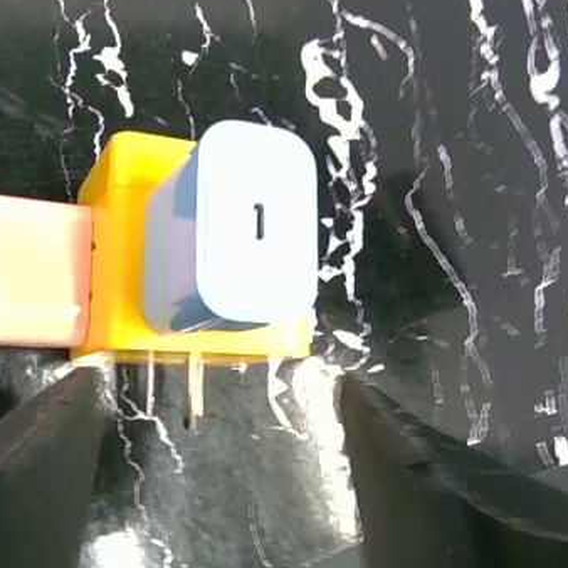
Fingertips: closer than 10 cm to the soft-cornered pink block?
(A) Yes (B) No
(A)
